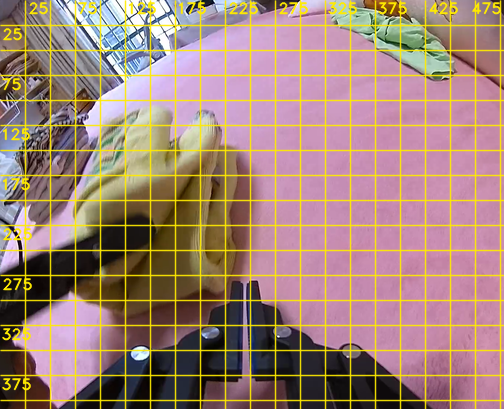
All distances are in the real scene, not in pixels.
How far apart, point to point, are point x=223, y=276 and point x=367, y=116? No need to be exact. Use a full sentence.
The 3D distance between point x=223, y=276 and point x=367, y=116 comes to 228 mm.
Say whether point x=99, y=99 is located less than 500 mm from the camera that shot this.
No.
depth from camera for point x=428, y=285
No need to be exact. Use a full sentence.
Along the camera's viewing axis, point x=428, y=285 is 104 mm out.
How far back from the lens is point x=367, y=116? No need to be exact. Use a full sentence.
Looking through the camera, point x=367, y=116 is about 221 mm away.
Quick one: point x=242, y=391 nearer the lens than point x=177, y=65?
Yes.
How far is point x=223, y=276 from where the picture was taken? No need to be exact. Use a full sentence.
Looking through the camera, point x=223, y=276 is about 142 mm away.
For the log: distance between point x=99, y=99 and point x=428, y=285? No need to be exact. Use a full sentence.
The direct distance between point x=99, y=99 and point x=428, y=285 works out to 1784 mm.
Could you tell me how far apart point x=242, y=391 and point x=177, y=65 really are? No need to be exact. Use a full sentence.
The straight-line distance between point x=242, y=391 and point x=177, y=65 is 984 mm.
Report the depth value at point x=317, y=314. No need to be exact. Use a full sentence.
Point x=317, y=314 lies at roughly 121 mm from the camera.
